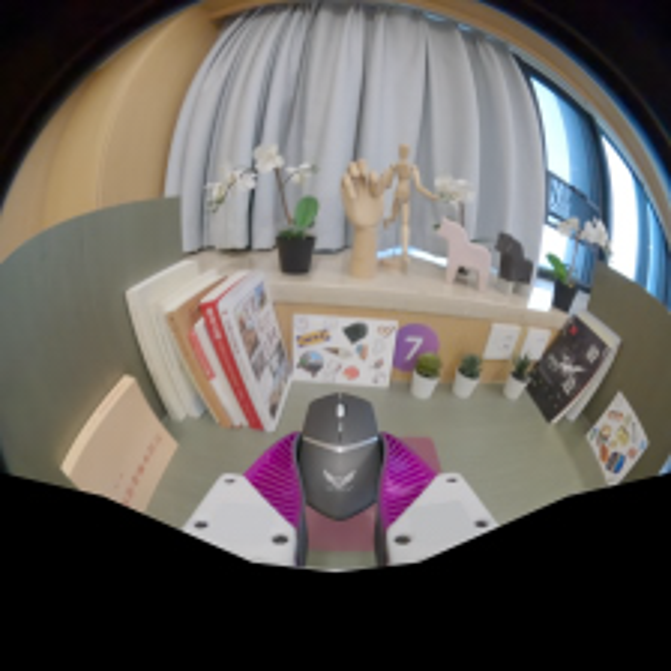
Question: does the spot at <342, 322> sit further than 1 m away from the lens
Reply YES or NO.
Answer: NO

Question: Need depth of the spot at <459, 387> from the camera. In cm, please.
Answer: approximately 53.4 cm

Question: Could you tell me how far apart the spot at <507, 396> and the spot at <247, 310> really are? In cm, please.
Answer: approximately 61.3 cm

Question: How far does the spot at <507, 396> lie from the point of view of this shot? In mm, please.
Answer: approximately 534 mm

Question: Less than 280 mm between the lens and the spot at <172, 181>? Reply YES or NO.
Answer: NO

